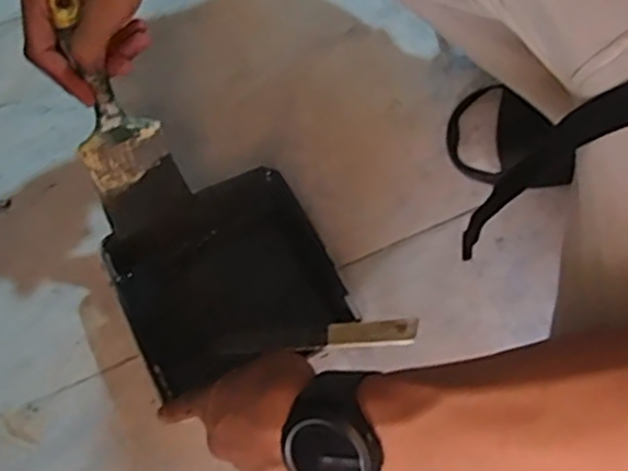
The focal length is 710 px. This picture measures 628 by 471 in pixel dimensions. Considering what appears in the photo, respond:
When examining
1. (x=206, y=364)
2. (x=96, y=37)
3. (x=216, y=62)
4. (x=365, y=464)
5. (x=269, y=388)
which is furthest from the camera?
(x=216, y=62)

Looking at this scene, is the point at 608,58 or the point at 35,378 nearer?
the point at 608,58

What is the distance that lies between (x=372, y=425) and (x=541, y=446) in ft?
0.239

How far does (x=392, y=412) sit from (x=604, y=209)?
0.149m

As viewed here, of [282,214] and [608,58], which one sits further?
[282,214]

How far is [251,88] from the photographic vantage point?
2.316ft

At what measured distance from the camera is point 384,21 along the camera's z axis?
750 mm

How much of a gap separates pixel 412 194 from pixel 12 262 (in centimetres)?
37.2

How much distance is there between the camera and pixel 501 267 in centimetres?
64.1

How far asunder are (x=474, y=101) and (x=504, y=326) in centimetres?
22.1

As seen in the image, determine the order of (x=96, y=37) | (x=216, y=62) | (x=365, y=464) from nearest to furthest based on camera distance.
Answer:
(x=365, y=464), (x=96, y=37), (x=216, y=62)

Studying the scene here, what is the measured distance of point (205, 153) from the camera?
26.44 inches

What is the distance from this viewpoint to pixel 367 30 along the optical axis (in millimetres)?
745

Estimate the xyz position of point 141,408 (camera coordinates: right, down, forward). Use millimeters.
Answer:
(-143, 144, 589)

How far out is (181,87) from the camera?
27.54 inches

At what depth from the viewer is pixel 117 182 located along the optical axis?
53.6 cm

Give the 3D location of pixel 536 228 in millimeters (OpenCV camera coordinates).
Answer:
(199, -6, 653)

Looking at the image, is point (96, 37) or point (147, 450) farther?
point (147, 450)

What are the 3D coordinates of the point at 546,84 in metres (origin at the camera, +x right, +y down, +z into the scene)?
(0.186, -0.121, 0.583)

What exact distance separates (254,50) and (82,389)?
37.2cm

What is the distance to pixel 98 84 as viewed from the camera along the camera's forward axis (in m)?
0.486

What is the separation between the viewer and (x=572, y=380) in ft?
0.935

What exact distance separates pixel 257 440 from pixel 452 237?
1.132ft
